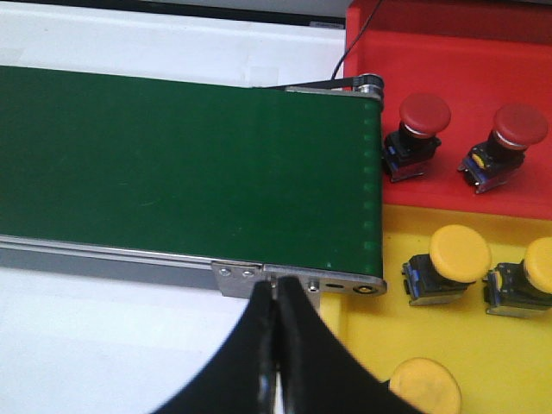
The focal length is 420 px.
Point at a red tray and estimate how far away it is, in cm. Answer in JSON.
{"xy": [479, 75], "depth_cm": 45.4}
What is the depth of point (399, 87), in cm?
44.5
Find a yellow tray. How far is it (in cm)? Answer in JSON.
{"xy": [497, 357], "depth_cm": 31.1}
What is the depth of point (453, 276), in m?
0.27
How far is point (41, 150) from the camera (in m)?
0.32
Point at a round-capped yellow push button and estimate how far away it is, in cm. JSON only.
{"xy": [537, 263], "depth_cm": 26.8}
